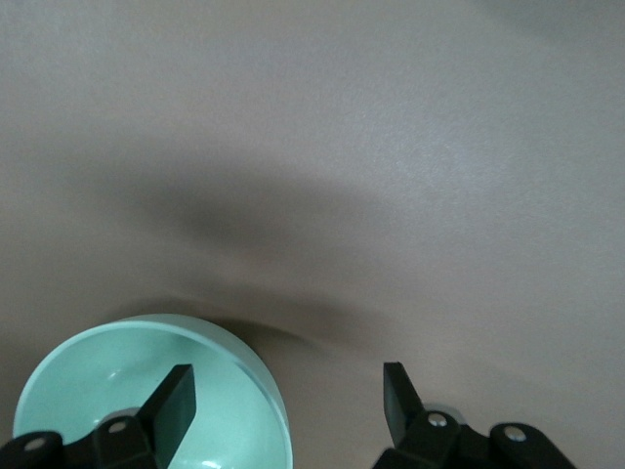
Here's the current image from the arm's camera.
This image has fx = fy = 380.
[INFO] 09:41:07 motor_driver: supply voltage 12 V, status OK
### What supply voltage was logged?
12 V

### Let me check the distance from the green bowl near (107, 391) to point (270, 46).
20.9 centimeters.

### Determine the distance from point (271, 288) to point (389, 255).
6.8 centimeters.

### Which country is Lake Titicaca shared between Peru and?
Bolivia

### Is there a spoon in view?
No, there isn't.

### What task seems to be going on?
The gripper seems to be reaching for the bowl's rim, perhaps to pick it up.

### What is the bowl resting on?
A plain greyish surface

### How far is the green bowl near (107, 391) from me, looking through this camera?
21.2 centimeters.

